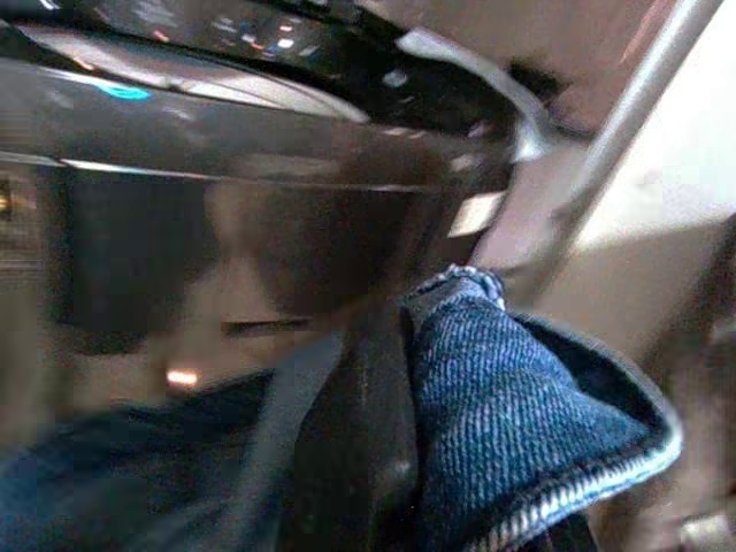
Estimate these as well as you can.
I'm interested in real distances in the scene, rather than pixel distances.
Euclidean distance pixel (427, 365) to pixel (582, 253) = 0.552 m
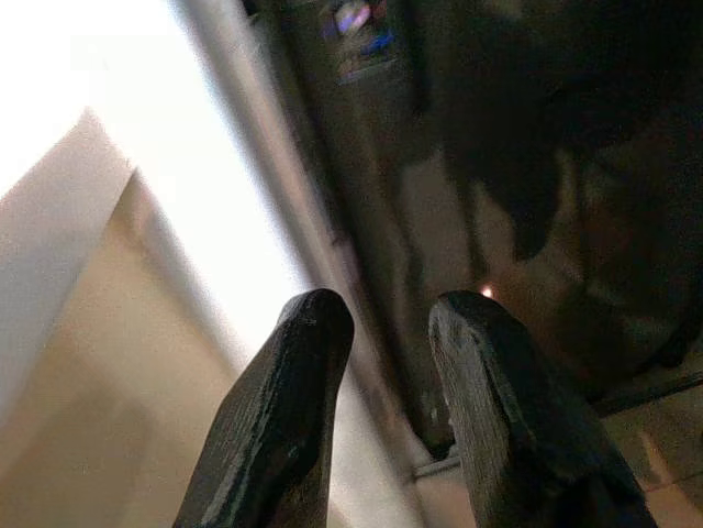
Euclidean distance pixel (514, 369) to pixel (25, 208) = 0.158 m
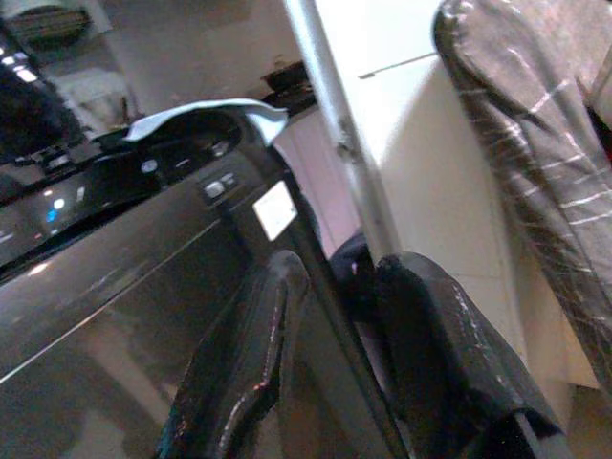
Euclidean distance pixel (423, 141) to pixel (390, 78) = 0.074 m
